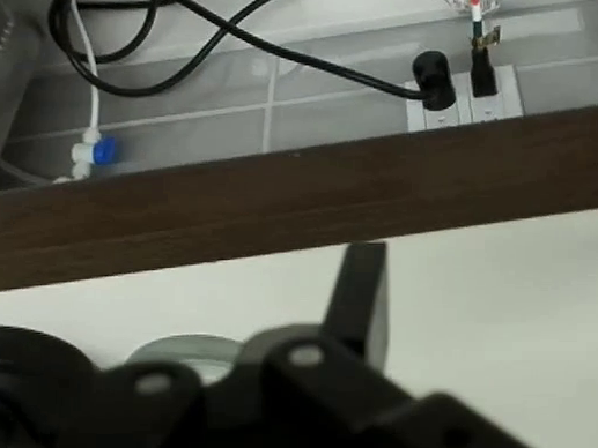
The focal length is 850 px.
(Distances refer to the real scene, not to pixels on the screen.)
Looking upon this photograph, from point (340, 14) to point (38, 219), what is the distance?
0.651m

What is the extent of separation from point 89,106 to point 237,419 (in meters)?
0.841

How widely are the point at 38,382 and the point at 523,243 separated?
0.213 metres

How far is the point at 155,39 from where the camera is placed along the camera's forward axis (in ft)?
3.216

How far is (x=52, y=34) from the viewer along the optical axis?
910mm

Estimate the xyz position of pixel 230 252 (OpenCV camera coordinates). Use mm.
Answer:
(-26, 11, 352)

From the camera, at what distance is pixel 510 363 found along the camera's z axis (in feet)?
1.335

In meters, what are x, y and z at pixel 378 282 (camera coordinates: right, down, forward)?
(0.013, 0.010, 0.141)

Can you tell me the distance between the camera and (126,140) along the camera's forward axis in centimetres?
92.0

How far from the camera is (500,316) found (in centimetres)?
37.7

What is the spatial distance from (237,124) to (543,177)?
597mm

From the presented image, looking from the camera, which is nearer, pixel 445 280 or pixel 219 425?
pixel 219 425

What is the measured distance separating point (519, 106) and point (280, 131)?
24.6 cm

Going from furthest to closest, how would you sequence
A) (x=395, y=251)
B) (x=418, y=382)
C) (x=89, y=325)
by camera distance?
(x=418, y=382) > (x=89, y=325) > (x=395, y=251)

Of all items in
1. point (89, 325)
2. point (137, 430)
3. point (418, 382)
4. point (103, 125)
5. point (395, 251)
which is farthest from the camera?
point (103, 125)

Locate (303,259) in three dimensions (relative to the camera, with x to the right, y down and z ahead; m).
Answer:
(0.003, 0.014, 0.348)

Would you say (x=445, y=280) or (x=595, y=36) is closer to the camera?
(x=445, y=280)

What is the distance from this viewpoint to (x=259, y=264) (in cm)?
35.2

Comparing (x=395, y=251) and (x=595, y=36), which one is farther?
(x=595, y=36)

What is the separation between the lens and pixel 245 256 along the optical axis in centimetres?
34.9

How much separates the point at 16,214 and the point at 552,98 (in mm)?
593

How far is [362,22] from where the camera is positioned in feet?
3.147

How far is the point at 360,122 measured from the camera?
0.864 m
